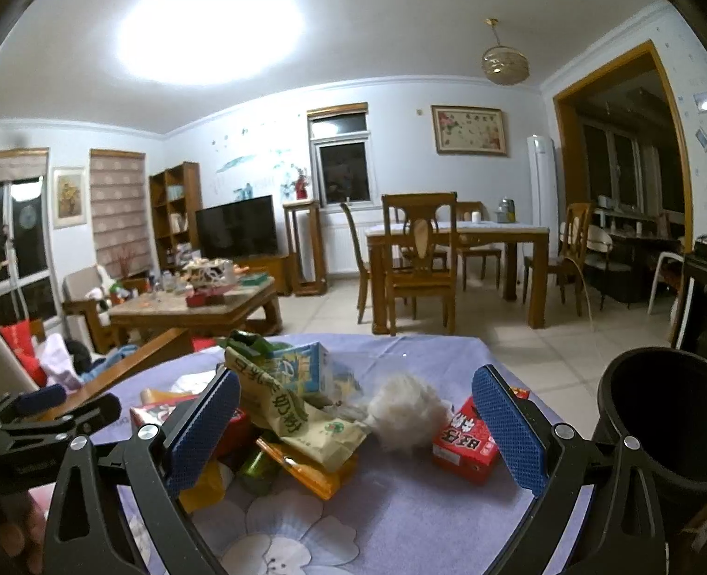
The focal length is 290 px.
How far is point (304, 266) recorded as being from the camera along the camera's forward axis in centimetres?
355.7

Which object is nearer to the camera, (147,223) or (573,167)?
(573,167)

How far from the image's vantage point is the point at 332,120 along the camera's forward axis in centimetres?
332.0

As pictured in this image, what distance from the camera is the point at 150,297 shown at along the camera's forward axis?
6.963ft

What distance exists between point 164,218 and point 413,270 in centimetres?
380.5

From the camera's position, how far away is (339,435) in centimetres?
17.8

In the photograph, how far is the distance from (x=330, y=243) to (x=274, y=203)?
0.936 metres

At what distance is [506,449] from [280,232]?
366.1 centimetres

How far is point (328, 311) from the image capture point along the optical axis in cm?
277.0

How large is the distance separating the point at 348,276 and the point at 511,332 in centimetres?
222.1

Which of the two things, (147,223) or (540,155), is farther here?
(147,223)

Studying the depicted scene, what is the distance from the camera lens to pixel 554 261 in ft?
6.960

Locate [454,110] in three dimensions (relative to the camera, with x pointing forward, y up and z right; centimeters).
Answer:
(298.9, 224.9, 128.6)

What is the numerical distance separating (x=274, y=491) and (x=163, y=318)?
1992mm

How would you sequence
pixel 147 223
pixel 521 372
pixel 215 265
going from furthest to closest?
pixel 147 223 → pixel 215 265 → pixel 521 372

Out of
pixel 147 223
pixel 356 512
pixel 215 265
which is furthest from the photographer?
pixel 147 223

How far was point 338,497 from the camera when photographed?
158 mm

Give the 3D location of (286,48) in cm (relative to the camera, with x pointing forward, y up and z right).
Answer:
(220.3, 253.4, -70.5)

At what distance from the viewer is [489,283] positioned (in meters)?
3.176

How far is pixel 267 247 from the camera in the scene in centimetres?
342.8

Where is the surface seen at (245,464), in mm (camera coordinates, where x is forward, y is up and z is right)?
(167, -126, -77)

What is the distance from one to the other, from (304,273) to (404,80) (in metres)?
2.873

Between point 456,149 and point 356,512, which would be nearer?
point 356,512
